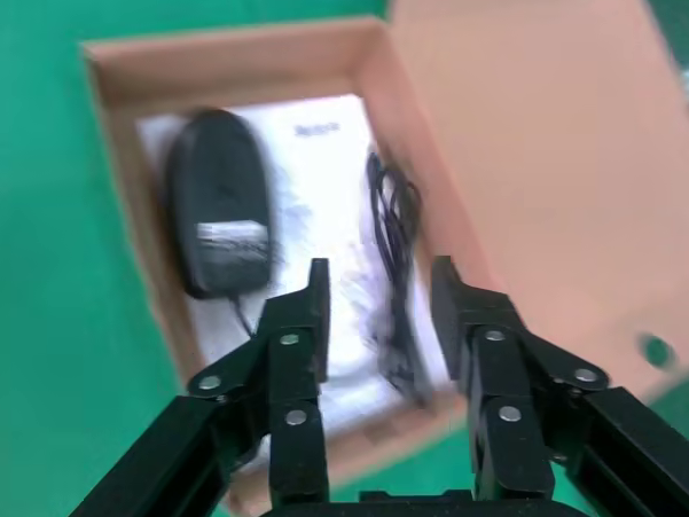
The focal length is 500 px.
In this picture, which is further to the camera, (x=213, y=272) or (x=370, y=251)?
(x=370, y=251)

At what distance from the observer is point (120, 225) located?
28.2cm

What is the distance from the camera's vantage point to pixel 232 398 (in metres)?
0.11

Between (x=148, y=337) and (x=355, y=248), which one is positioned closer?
(x=148, y=337)

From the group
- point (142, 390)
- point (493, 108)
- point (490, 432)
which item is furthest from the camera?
point (493, 108)

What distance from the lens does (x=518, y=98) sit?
33.0 cm

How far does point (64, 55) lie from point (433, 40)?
0.734 feet

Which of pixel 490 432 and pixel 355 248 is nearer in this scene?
pixel 490 432

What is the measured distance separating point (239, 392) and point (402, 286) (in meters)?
0.22

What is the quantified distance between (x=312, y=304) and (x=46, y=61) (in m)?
0.26

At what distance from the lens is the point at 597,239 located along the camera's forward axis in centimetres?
33.2

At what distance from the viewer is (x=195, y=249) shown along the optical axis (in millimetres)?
268

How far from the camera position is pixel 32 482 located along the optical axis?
234 mm

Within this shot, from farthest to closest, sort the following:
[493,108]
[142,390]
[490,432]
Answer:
1. [493,108]
2. [142,390]
3. [490,432]

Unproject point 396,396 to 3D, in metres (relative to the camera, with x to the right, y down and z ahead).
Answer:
(0.033, 0.086, 0.312)

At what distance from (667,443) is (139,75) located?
11.43 inches

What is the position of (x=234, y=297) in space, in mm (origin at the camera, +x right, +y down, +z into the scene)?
(-61, 22, 278)

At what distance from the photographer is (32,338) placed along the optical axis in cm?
25.1

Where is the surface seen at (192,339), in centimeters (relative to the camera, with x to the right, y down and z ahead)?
(-8.4, 4.5, 27.5)

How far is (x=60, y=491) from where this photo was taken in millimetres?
237

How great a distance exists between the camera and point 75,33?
0.998 ft

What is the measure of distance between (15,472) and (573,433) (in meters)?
0.25

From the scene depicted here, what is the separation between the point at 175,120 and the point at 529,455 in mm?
283
